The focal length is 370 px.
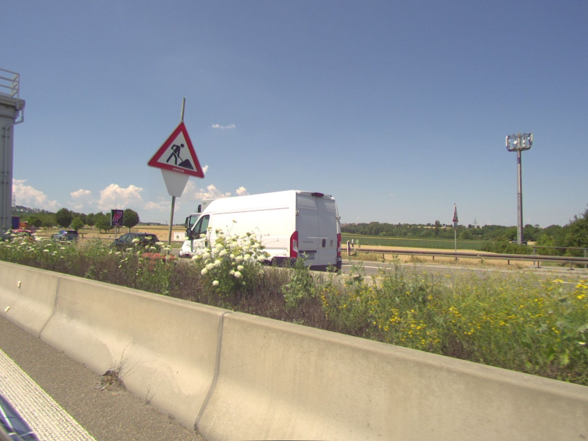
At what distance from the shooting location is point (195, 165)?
291 inches

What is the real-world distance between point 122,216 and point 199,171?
183ft

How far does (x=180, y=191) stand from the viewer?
23.4 feet

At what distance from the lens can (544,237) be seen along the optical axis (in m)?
74.6

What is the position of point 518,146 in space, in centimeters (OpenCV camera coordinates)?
(4593, -1478, 7599)

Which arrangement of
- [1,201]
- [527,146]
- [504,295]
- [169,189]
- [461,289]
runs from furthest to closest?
[527,146] → [1,201] → [461,289] → [504,295] → [169,189]

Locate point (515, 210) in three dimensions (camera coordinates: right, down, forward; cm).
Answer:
(4581, -210, 7680)

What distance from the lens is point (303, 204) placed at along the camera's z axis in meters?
8.46

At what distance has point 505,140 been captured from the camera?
7812 cm

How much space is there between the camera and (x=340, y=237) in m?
8.04

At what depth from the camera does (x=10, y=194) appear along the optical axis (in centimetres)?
1415

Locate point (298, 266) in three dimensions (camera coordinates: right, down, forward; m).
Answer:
(0.10, 1.07, 8.77)

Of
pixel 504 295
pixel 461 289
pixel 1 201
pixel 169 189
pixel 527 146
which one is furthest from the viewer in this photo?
pixel 527 146

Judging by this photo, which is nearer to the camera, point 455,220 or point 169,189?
point 169,189

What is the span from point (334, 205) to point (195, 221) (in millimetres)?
16833

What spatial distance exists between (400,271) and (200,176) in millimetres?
4909

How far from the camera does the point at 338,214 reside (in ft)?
26.2

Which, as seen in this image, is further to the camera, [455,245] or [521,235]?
[521,235]

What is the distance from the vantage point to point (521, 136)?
77.2 metres

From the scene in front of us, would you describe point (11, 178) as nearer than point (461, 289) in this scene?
No

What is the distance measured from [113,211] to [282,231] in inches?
2161

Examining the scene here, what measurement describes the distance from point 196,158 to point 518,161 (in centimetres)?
8523

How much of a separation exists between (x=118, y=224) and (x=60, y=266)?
54525 millimetres
